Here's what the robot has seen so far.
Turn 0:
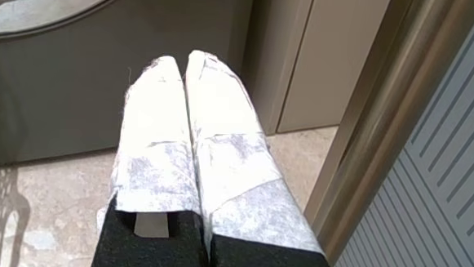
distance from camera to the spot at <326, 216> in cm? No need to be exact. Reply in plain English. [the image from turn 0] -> The estimated depth of the spot at <326, 216> from the camera is 49 cm.
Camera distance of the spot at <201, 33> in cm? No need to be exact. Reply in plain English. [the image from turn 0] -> The camera sees the spot at <201, 33> at a depth of 74 cm.
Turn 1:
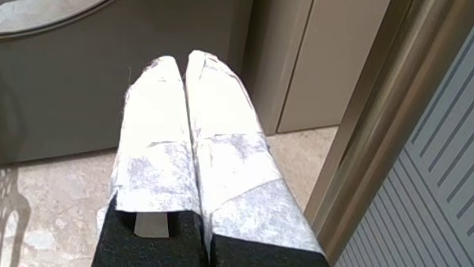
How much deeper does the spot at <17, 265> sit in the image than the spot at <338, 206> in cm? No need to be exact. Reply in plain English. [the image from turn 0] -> Measured from the camera, the spot at <17, 265> sits behind the spot at <338, 206> by 26 cm.
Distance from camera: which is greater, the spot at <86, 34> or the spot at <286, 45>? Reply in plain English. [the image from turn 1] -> As for the spot at <86, 34> and the spot at <286, 45>, the farther away is the spot at <286, 45>.
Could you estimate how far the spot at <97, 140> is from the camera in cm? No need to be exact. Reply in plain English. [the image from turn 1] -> The spot at <97, 140> appears at a camera distance of 84 cm.
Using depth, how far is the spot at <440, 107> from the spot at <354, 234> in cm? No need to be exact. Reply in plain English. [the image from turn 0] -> As the crow flies, the spot at <440, 107> to the spot at <354, 234> is 18 cm.
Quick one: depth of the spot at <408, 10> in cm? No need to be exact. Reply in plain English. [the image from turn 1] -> The distance between the camera and the spot at <408, 10> comes out to 34 cm.
